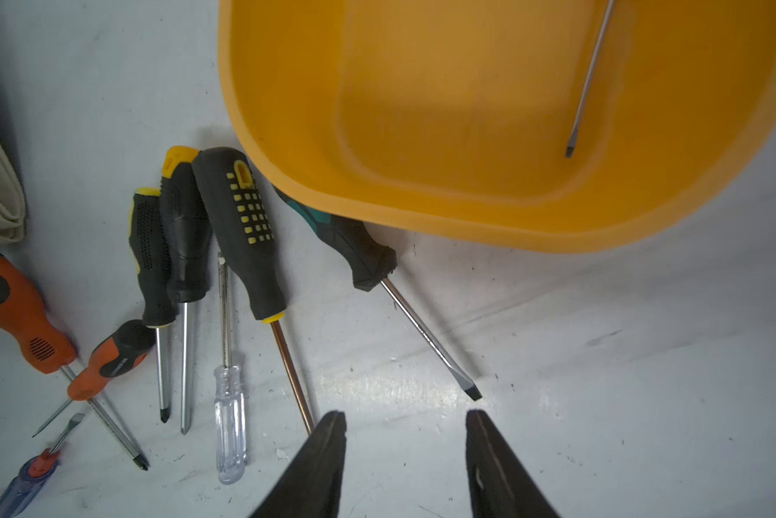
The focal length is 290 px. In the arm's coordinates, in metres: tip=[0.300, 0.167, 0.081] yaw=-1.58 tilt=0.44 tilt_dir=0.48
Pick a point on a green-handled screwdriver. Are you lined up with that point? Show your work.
Green-handled screwdriver: pixel (355, 243)
Where the gripper would land: (434, 350)
Gap right in the image: about -0.036 m
Gap up in the image: about 0.055 m
Image right, in the arm's axes = (cos(yaw), sin(yaw)) = (cos(-1.58), sin(-1.58)) = (-0.009, -1.000)
Image up, in the arm's axes = (-sin(yaw), cos(yaw)) = (1.000, -0.009)
Move = gap right * image right + gap up * image up = -0.036 * (-0.009, -1.000) + 0.055 * (1.000, -0.009) = (0.055, 0.036) m
Goal = tip + move = (0.300, 0.167) + (0.055, 0.036) = (0.355, 0.203) m
Distance to move = sqrt(0.055^2 + 0.036^2) = 0.066 m
Lined up (within 0.02 m)? 0.066 >= 0.02, so no
